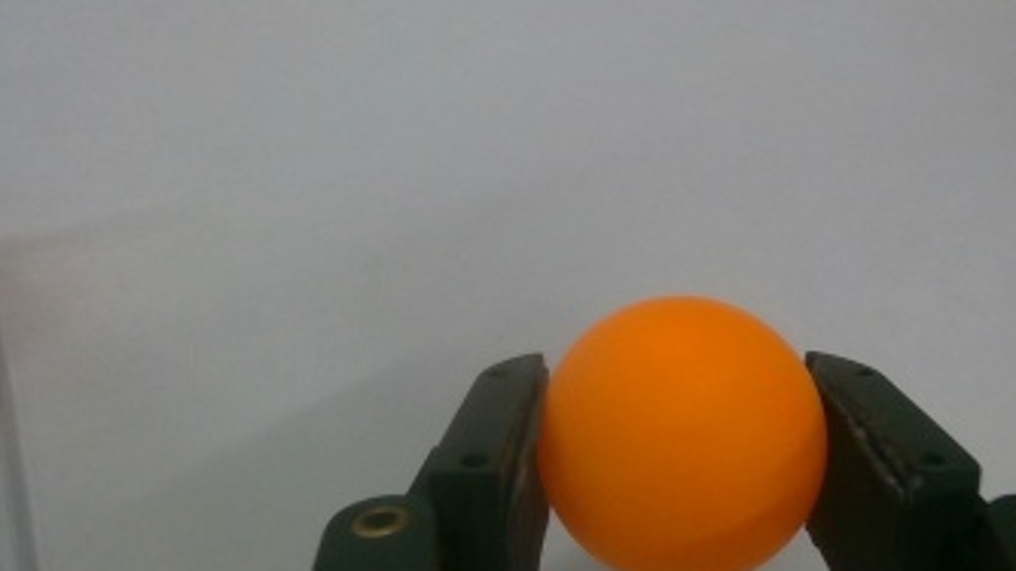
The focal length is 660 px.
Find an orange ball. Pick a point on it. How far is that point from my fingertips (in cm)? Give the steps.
Where the fingertips would meet: at (667, 410), depth ≈ 11.4 cm
Orange ball: at (684, 419), depth ≈ 7.6 cm
Ahead = object depth − fingertip depth = 7.6 − 11.4 = -3.8 cm
Right of the fingertips ≈ -0.1 cm
Down from the fingertips ≈ -0.1 cm
Total distance = √(ahead² + right² + down²) = √((-3.8)² + (-0.1)² + (-0.1)²) = 3.8 cm
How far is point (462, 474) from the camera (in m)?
0.070
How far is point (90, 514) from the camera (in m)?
0.135
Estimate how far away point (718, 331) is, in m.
0.082
